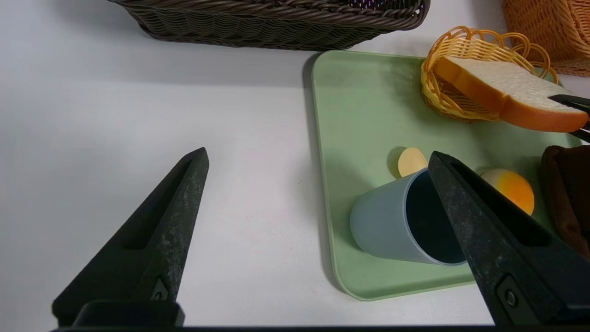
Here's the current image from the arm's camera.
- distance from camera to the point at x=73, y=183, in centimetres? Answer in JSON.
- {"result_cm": 25.4}
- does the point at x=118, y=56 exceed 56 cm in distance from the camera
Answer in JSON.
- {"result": false}
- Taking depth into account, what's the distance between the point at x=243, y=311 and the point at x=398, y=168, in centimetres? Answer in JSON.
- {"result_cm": 21.0}
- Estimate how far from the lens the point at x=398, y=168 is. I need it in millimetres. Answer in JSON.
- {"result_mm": 320}
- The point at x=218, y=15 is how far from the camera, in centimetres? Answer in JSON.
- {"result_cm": 24.7}
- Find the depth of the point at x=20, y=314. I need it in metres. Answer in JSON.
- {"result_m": 0.224}
